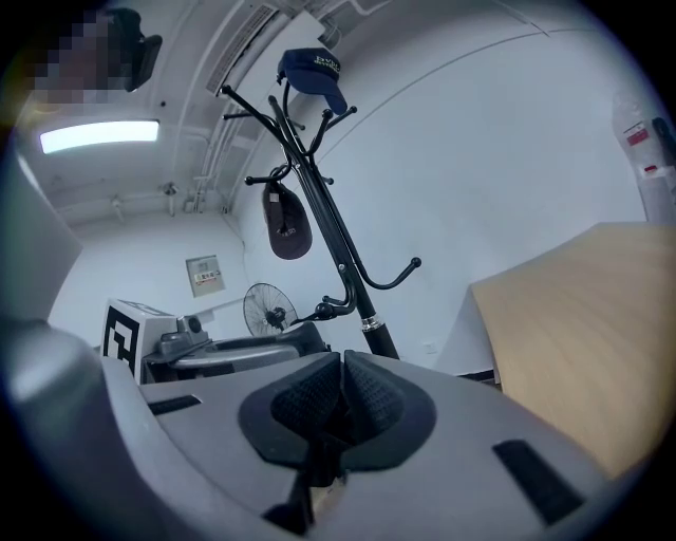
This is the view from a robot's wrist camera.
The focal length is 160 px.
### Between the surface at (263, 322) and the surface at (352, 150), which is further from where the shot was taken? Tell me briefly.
I'd go with the surface at (263, 322).

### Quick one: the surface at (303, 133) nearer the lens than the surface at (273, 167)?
Yep.

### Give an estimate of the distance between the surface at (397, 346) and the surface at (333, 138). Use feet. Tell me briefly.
6.2 feet

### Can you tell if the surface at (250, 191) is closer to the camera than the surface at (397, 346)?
Nope.

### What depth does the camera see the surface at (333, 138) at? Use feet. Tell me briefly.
It's about 3.9 feet away.

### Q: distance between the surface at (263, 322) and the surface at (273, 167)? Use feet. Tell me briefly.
~6.1 feet

